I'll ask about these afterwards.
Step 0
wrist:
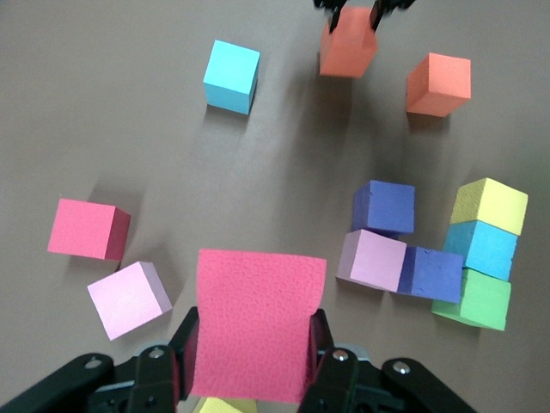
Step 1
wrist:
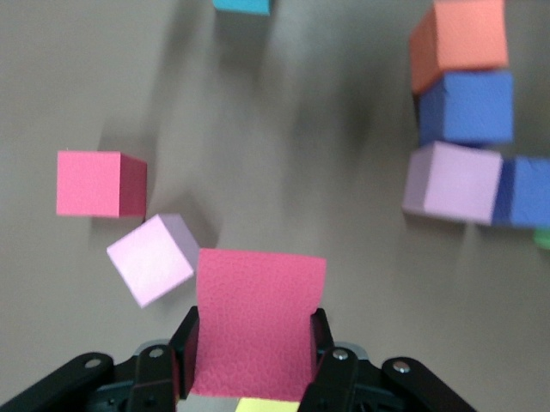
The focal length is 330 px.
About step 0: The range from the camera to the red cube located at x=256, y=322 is 144 millimeters.
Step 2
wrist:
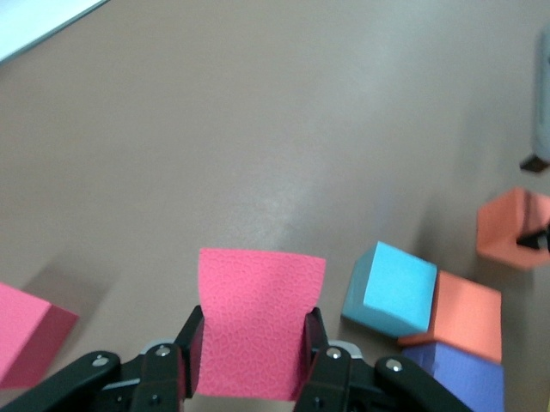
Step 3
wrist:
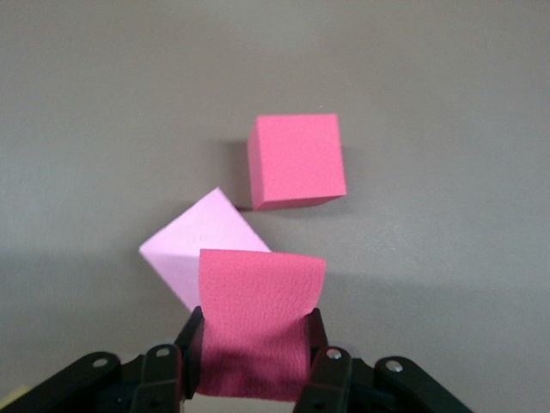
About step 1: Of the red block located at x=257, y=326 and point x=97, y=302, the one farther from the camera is point x=97, y=302.
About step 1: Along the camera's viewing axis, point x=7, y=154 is 373 millimeters out.
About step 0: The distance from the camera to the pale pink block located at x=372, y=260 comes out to 393 millimeters.
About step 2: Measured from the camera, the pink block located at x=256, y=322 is 143 millimeters away.
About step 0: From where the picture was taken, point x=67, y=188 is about 428 millimeters away.
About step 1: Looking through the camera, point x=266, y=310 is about 147 millimeters away.
